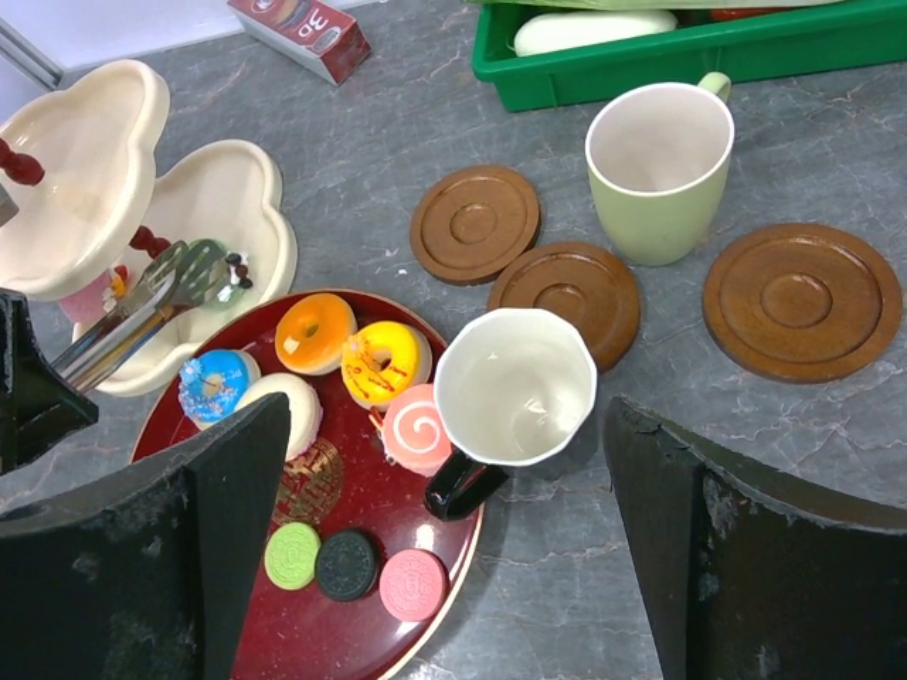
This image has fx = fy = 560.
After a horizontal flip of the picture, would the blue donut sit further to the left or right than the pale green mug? right
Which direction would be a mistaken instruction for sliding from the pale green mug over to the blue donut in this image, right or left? right
